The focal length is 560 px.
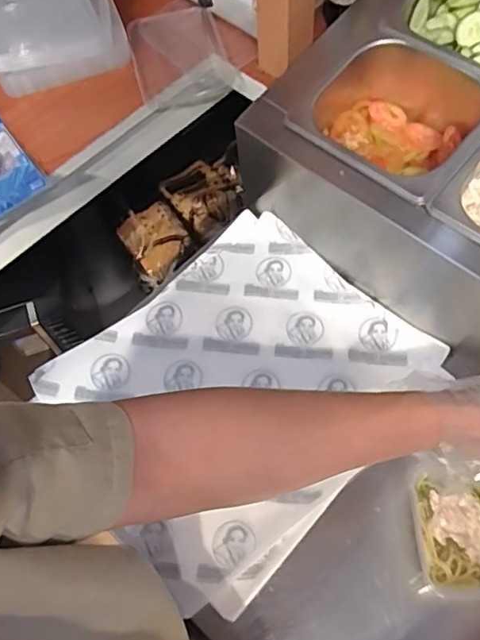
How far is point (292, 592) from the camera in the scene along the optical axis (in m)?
0.51

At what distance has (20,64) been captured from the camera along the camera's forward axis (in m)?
0.72

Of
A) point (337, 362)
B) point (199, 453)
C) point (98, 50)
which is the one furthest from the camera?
point (98, 50)

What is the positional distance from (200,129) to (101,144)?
349mm

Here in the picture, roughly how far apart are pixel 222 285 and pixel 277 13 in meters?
0.33

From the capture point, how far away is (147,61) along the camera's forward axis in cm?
75.5

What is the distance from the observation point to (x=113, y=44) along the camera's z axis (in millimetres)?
742

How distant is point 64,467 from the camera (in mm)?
277

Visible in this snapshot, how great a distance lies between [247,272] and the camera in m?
0.68

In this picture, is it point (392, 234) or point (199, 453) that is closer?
point (199, 453)

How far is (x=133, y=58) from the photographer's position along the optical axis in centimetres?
76.8

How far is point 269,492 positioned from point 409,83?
513 mm

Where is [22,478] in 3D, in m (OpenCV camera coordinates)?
(-0.096, 0.071, 0.251)

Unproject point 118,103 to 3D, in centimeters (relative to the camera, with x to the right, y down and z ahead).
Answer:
(-15.1, -27.0, 72.4)

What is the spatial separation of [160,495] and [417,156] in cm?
47.5

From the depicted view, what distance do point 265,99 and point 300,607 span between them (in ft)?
1.69

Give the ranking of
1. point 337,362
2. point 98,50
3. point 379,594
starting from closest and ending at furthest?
point 379,594 < point 337,362 < point 98,50

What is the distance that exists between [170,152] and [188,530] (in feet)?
2.43

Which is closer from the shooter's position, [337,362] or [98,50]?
[337,362]

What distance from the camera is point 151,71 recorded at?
0.75 m

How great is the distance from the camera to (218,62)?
76.4cm

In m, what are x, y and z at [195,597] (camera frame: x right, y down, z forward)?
(-0.039, 0.254, 0.503)

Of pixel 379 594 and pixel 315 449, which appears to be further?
pixel 379 594
